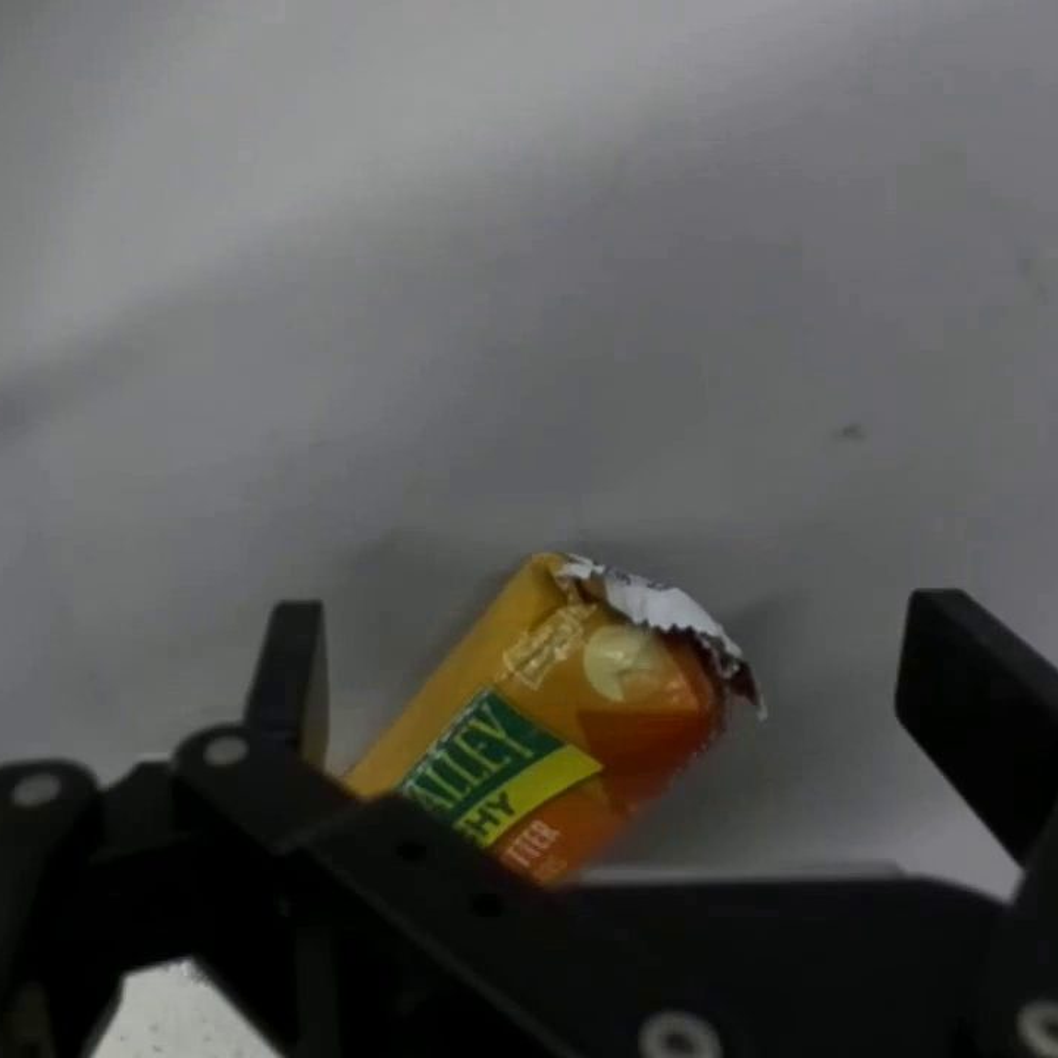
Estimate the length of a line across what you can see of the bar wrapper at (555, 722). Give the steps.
Real size: about 4.1 cm
Edge pixels: (460, 643), (648, 800)
Apparent size = sqrt((648 - 460)^2 + (800 - 643)^2) = 245 px
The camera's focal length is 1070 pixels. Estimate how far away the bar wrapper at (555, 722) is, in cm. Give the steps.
Distance from the camera = focal length * real size / apparent size = 1070 * 4.1 / 245 = 17.9 cm
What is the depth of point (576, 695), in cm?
17.5
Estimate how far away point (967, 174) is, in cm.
16.4
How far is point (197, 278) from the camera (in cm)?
17.8
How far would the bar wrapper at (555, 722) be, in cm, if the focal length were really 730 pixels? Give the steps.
Distance from the camera = focal length * real size / apparent size = 730 * 4.1 / 245 = 12.2 cm
